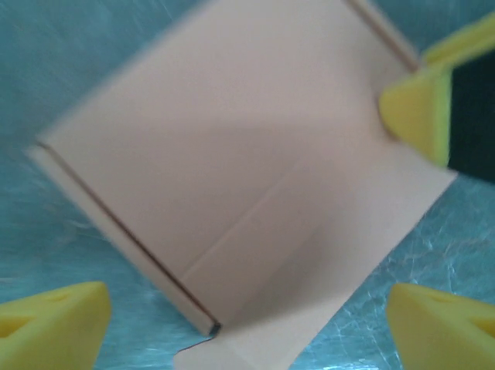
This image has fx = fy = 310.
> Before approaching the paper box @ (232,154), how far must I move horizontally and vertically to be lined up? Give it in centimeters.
Move 0.7 cm left and 2.9 cm up.
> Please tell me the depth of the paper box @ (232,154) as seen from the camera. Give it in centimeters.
Roughly 12.5 cm from the viewpoint.
